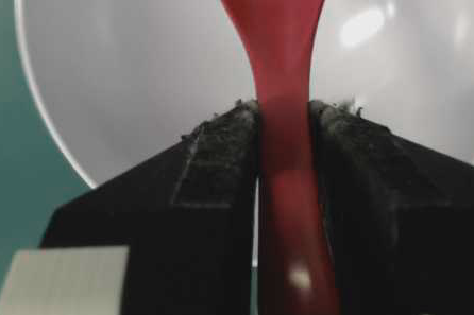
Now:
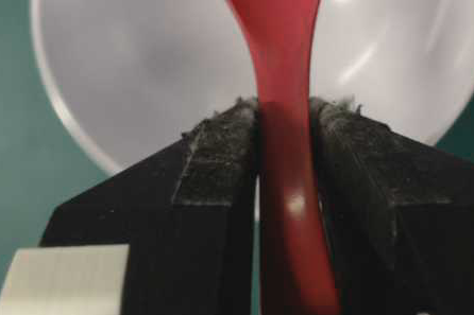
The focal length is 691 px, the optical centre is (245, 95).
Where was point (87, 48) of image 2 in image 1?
[80, 68]
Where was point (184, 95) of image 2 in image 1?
[182, 97]
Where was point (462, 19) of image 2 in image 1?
[472, 67]
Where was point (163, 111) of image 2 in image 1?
[162, 119]
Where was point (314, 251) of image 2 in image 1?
moved
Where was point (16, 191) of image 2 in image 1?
[23, 159]
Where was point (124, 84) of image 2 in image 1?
[121, 97]
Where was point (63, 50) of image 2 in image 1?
[55, 82]
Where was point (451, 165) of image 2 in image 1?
on the gripper
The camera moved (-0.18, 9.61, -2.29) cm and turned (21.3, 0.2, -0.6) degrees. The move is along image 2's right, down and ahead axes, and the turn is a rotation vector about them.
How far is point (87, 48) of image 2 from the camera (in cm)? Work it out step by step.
In image 1: (80, 68)
Lens distortion: small
Corrected for the turn = (80, 68) rotated by (-21.3, -0.2, 0.6) degrees = (67, 332)
Parallax in y = 332 − 48 = 284 px
Pixels from centre = 332 − 95 = 237 px
Depth = (focal length × move down − pixels from centre × move ahead) ÷ parallax = (691 × 9.61 − 237 × (-2.29)) ÷ 284 = (6640.51 − (-542.73)) ÷ 284 = 7183.24 ÷ 284 = 25.3 cm
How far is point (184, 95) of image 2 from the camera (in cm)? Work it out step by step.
In image 1: (182, 97)
Lens distortion: small
Corrected for the turn = (182, 97) rotated by (-21.3, -0.2, 0.6) degrees = (173, 366)
Parallax in y = 366 − 95 = 271 px
Pixels from centre = 366 − 95 = 271 px
Depth = (focal length × move down − pixels from centre × move ahead) ÷ parallax = (691 × 9.61 − 271 × (-2.29)) ÷ 271 = (6640.51 − (-620.59)) ÷ 271 = 7261.1 ÷ 271 = 26.8 cm
